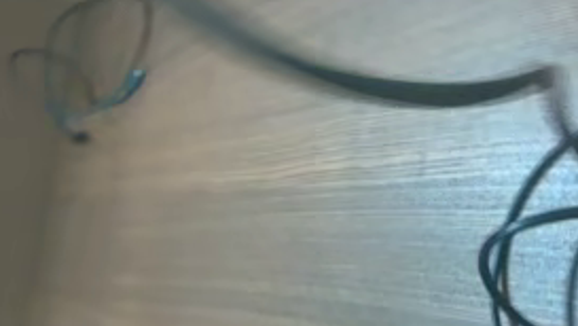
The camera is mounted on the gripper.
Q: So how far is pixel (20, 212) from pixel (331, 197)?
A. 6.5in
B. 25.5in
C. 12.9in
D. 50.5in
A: B
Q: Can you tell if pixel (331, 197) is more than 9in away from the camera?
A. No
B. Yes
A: B
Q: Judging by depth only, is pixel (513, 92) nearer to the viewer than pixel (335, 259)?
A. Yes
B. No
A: A
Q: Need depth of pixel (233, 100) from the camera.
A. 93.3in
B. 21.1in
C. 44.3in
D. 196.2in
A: B
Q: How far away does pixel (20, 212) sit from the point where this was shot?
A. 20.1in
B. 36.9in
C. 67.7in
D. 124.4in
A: B
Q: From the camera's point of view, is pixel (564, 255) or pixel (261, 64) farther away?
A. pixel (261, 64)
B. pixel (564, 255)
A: A
